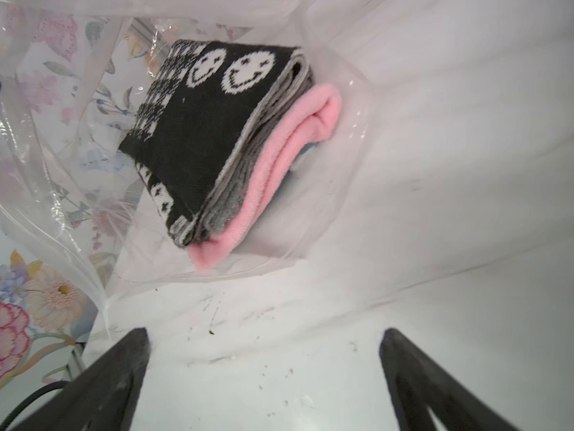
How far should the end effector advance along its axis to be level with the pink blanket at (284, 149)?
[A] 4.9 centimeters
[B] 37.0 centimeters
[C] 18.9 centimeters
[D] 9.6 centimeters
Answer: [C]
Measure the sideways offset of the pink blanket at (284, 149) from the jaws.
[A] left by 2.0 centimeters
[B] right by 2.0 centimeters
Answer: [B]
